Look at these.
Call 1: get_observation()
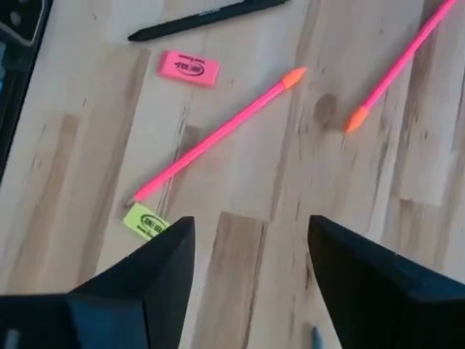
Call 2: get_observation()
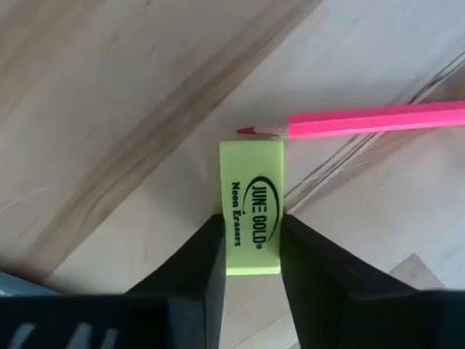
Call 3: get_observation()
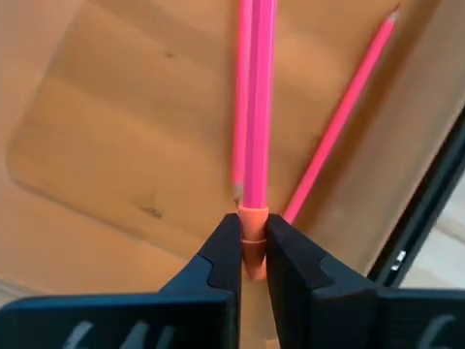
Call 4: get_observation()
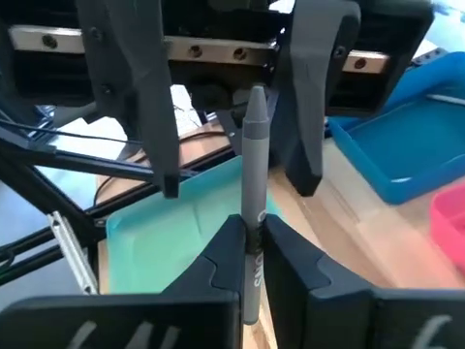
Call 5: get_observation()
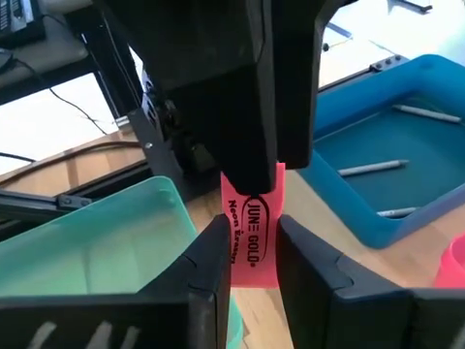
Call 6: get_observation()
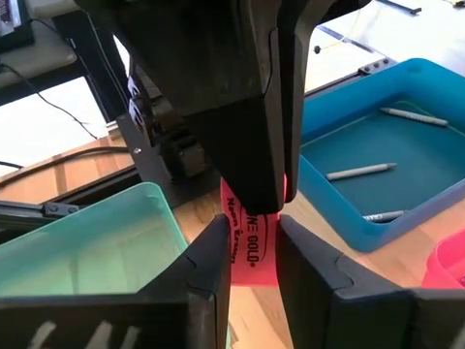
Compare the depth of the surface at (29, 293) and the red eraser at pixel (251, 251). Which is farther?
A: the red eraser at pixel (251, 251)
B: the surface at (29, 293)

B

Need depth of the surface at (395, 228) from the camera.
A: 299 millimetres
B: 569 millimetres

A

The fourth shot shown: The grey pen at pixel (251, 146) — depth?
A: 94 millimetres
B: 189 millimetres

A

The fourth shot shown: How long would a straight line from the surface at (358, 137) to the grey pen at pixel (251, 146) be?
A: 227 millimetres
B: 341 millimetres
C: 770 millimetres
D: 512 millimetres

D

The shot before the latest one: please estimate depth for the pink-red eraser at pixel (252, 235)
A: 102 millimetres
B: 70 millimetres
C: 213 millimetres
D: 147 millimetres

A

